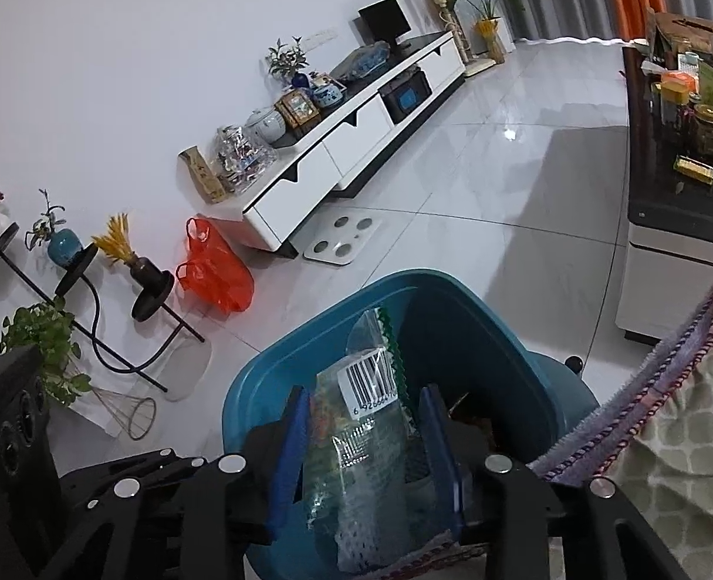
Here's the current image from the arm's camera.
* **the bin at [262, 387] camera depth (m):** 0.27
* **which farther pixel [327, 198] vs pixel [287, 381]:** pixel [327, 198]
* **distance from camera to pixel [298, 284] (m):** 1.46
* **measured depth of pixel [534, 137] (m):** 1.43
